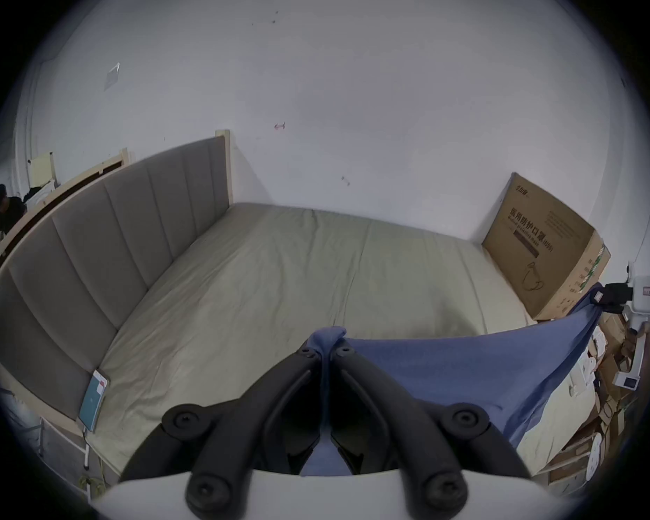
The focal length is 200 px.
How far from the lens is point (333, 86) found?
24.31 inches

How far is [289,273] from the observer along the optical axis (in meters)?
0.59

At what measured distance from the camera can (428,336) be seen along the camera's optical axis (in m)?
0.46

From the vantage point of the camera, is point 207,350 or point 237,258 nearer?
point 207,350

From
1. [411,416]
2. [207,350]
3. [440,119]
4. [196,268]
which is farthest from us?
[440,119]

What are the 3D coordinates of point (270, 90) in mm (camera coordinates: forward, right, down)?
(634, -237, -735)

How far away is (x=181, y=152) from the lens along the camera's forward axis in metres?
0.49

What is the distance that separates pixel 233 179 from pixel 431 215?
41.24 inches

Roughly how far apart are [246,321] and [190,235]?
0.44 metres

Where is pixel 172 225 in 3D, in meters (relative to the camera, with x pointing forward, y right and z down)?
(0.530, -0.508, -0.115)

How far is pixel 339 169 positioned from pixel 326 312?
0.65 meters

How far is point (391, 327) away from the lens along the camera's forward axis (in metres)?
0.48

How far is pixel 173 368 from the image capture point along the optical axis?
1.003 feet

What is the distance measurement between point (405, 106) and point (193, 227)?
1.00 meters

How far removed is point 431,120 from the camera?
0.65 m

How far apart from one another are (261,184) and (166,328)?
0.77 meters

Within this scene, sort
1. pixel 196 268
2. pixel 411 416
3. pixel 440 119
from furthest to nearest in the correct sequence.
pixel 440 119, pixel 196 268, pixel 411 416

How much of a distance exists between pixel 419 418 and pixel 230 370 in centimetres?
41.4

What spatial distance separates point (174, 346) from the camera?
0.35 metres

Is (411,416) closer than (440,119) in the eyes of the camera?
Yes

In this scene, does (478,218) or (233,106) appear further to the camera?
(478,218)

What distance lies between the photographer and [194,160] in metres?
0.57

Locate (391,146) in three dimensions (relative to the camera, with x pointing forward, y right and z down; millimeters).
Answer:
(757, 297, -505)
